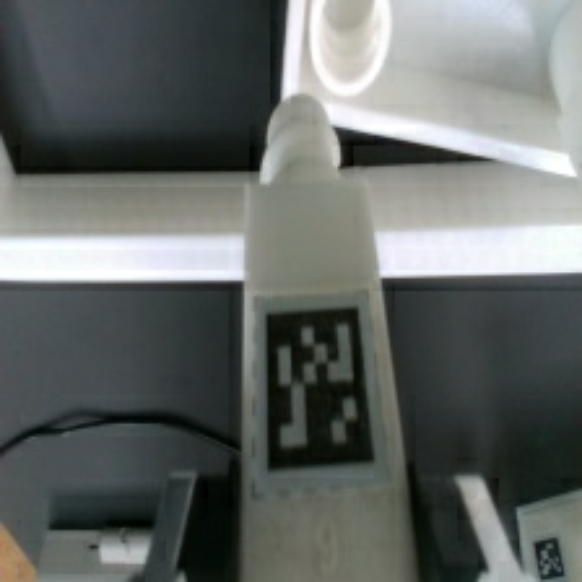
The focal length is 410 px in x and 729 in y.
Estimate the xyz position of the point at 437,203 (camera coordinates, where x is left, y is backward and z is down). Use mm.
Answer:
(-75, -216, -24)

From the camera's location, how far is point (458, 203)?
21.5cm

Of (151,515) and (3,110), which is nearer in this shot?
(3,110)

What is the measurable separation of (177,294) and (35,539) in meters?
0.319

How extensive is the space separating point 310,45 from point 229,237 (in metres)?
0.075

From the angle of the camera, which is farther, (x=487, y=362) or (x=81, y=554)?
(x=81, y=554)

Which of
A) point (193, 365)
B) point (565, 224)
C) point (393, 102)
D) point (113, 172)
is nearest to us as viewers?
point (393, 102)

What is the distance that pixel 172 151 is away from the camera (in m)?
0.229

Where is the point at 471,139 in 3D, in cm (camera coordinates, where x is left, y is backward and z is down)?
(-8.0, -18.6, -3.7)

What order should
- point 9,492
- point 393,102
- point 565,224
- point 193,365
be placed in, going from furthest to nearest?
point 9,492 → point 193,365 → point 565,224 → point 393,102

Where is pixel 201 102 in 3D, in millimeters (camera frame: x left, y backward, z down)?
(49, -215, -54)

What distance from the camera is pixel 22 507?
0.425 m

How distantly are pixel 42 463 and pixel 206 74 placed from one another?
300mm

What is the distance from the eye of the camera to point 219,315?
0.287 m

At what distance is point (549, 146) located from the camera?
0.619 ft

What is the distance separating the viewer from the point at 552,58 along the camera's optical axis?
7.61 inches

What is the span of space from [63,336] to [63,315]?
0.014 metres

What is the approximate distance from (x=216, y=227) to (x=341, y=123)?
0.075 m

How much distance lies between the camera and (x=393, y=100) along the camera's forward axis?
18.5 centimetres

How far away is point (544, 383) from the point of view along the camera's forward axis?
31.1 cm

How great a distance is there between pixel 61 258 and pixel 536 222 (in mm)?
247

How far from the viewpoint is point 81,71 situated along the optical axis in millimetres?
209

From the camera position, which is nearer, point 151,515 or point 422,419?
point 422,419
